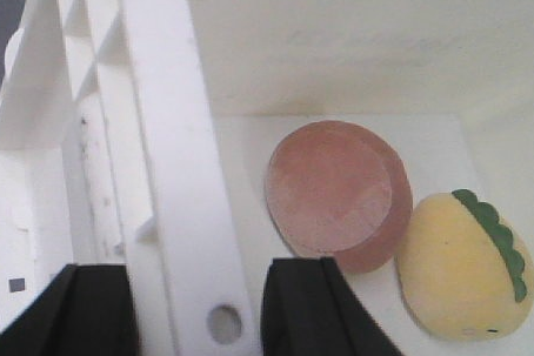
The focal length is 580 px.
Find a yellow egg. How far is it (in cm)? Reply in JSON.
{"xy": [456, 284], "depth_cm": 33.9}
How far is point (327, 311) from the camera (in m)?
0.086
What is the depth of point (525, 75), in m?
0.402
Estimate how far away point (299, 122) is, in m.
0.392
